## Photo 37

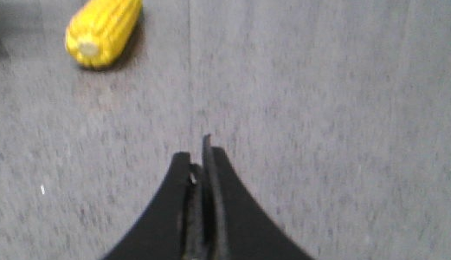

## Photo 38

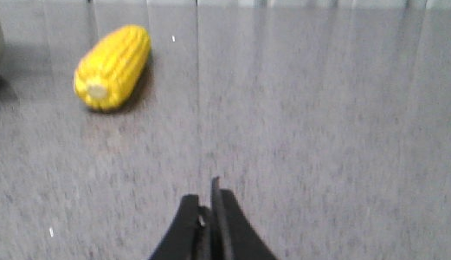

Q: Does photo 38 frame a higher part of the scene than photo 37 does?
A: yes
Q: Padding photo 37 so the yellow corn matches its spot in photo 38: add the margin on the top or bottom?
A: top
